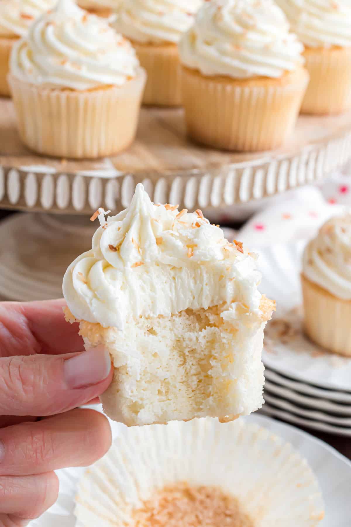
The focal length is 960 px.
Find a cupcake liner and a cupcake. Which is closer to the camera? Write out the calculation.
Cupcake liner: at (77, 118), depth ≈ 49.3 cm
Cupcake: at (170, 314), depth ≈ 31.6 cm
Comparison: 31.6 < 49.3
Answer: cupcake
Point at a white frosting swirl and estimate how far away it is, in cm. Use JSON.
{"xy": [158, 267], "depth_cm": 31.1}
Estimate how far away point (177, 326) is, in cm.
31.9
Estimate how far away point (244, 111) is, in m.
0.526
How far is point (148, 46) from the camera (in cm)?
58.2
